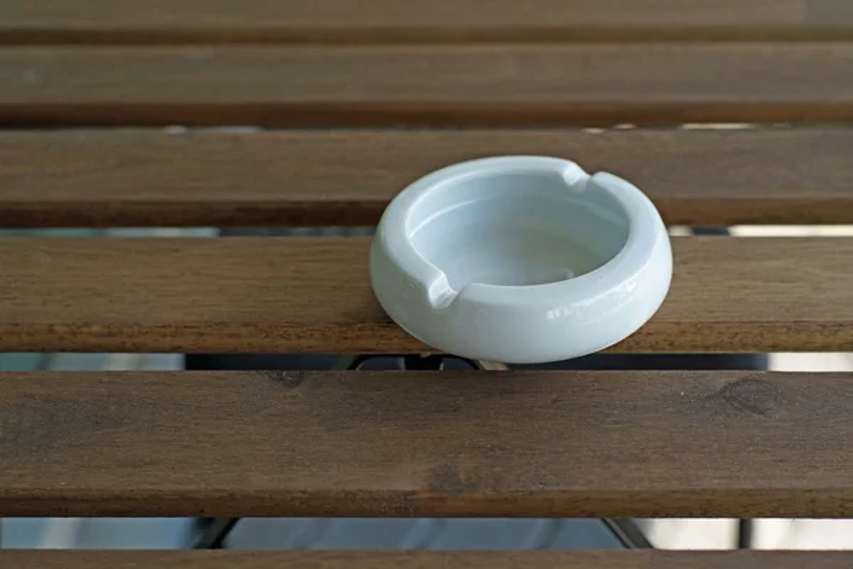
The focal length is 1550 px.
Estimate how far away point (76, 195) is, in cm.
61.8
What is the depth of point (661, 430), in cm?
50.3
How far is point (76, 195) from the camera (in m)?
0.62
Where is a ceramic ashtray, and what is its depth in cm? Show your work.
Position in the image: (521, 259)
Opposite edges: (370, 259), (671, 259)
Size in the image = 671 - 370 = 301 px
True size: about 10.5 cm
Depth = focal length * true size / size in the image = 1550 * 10.5 / 301 = 54.1 cm
